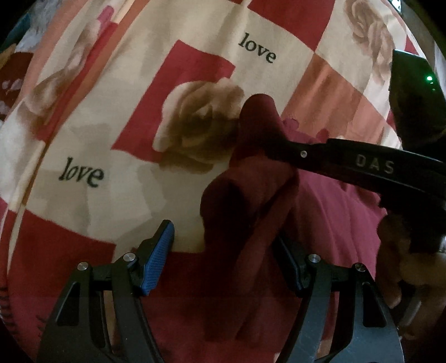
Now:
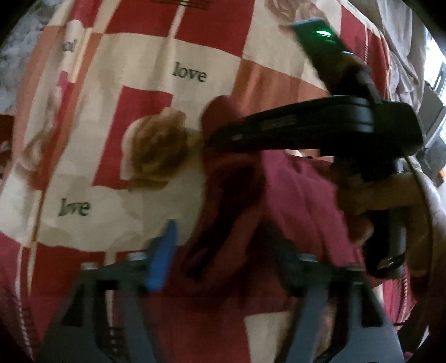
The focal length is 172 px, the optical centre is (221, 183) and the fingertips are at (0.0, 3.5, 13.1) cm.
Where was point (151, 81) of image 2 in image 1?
[213, 45]
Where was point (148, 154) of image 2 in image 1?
[193, 126]
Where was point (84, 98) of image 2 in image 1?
[127, 42]
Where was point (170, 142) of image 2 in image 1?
[220, 118]
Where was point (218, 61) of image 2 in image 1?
[291, 47]
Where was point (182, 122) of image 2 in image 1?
[239, 100]
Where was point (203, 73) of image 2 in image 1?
[273, 54]
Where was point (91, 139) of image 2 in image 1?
[124, 91]
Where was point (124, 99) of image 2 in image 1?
[177, 55]
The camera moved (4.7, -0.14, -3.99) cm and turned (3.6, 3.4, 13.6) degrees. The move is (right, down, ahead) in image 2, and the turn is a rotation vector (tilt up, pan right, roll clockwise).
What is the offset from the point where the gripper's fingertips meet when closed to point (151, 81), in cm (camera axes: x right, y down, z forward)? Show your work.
Same point in image 1: (213, 45)
Lens distortion: too large to triangulate
Depth by eye ≈ 21.5 cm
Right of the camera ≈ -10.7 cm
Down from the camera ≈ -15.5 cm
From the fingertips = (right, down, depth) - fingertips = (-10.7, -15.5, 21.5) - (0.0, 3.5, 13.1) = (-10.7, -19.0, 8.4) cm
Between the fingers? no
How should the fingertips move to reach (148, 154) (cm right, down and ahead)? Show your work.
Same point in image 1: (193, 126)
Lens distortion: too large to triangulate
Depth by eye ≈ 22.8 cm
Right of the camera ≈ -10.3 cm
Down from the camera ≈ -4.0 cm
From the fingertips = (right, down, depth) - fingertips = (-10.3, -4.0, 22.8) - (0.0, 3.5, 13.1) = (-10.3, -7.5, 9.7) cm
Between the fingers? no
